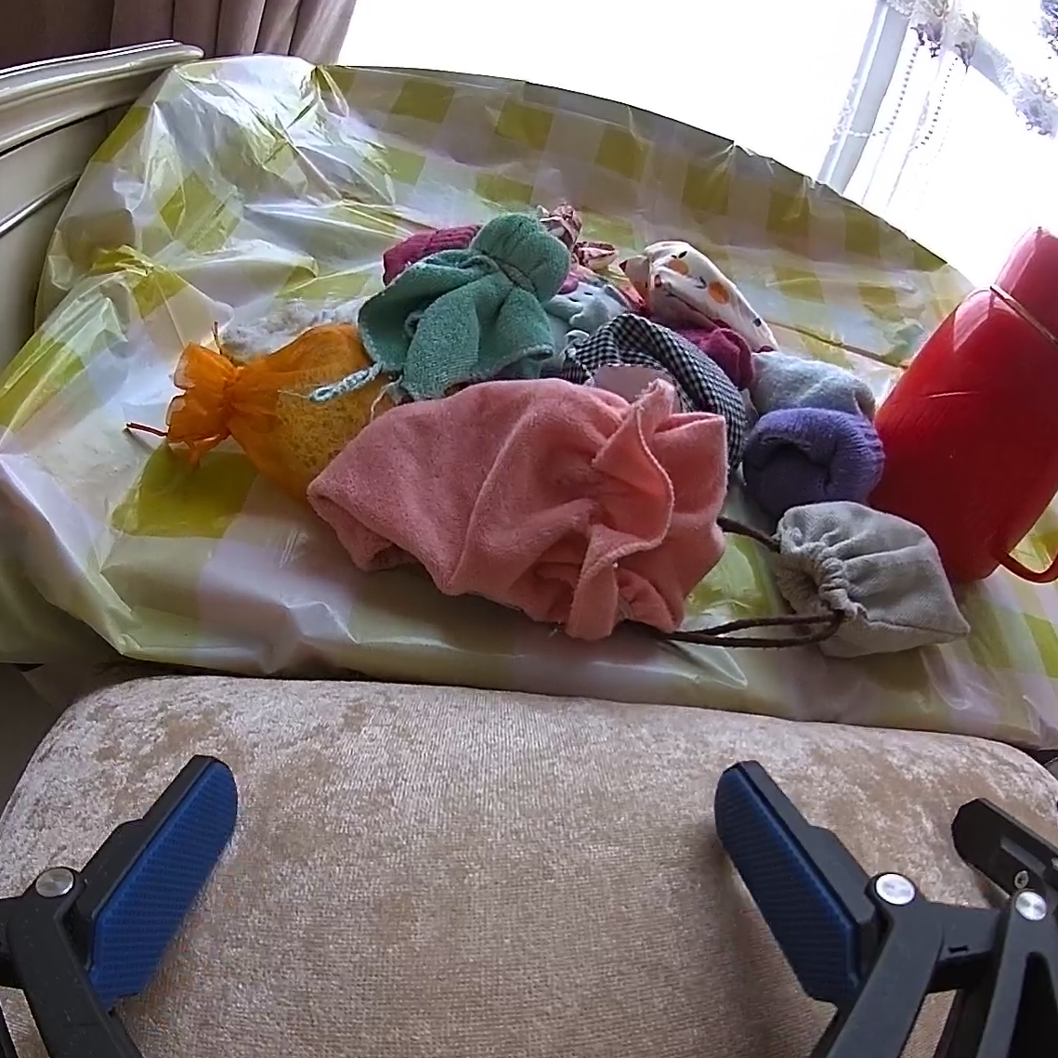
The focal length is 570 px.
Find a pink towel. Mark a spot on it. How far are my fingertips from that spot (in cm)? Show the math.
Where the fingertips would meet: pixel (473, 745), depth ≈ 13.1 cm
Pink towel: pixel (555, 499), depth ≈ 18.1 cm
Ahead = object depth − fingertip depth = 18.1 − 13.1 = 5.0 cm
Right of the fingertips ≈ 2.6 cm
Down from the fingertips ≈ -6.6 cm
Distance = √(ahead² + right² + down²) = √(5.0² + 2.6² + (-6.6)²) = 8.7 cm
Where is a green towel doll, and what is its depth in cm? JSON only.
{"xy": [462, 319], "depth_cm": 22.6}
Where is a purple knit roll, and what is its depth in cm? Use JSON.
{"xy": [802, 457], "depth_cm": 23.7}
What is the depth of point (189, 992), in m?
0.080
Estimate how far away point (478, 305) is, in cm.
23.2
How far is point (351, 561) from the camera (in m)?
0.208
